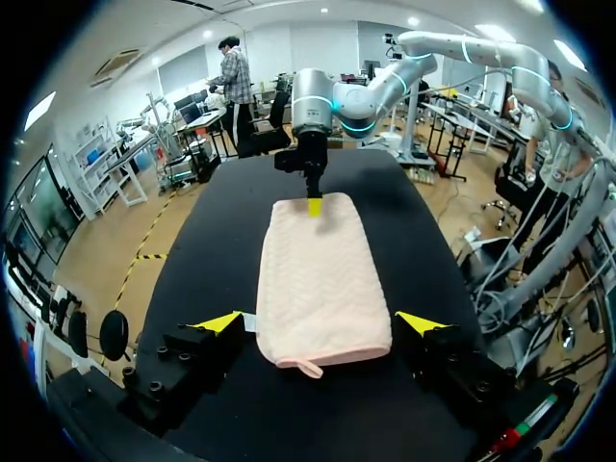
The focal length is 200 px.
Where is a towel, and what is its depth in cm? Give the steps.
Location: (323, 269)
Endpoints: (257, 295), (379, 277)
Size in pixels = √((379 − 257)² + (295 − 277)²) = 123 px
Physical size ≈ 20.3 cm
Distance = focal length × physical size / size in pixels = 200 × 20.3 / 123 = 33.0 cm
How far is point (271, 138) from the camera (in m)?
1.70
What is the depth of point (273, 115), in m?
1.65
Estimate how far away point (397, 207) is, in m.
0.48
